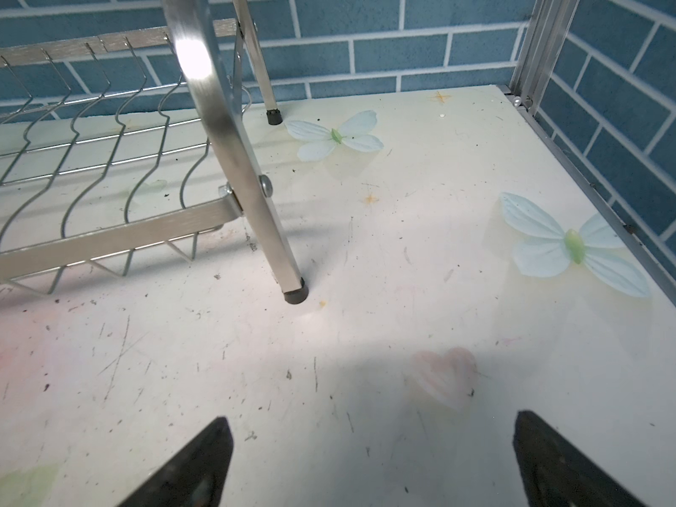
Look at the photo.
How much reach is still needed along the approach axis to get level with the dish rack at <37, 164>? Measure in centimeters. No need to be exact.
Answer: That'd be 24cm.
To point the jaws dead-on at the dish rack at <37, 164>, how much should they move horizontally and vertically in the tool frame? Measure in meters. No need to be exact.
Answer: You'd move 0.35m left and 0.04m up.
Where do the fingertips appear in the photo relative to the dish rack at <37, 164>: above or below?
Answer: In the photo, the fingertips are below the dish rack at <37, 164>.
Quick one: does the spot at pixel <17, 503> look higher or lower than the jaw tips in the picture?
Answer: The spot at pixel <17, 503> is lower in the picture.
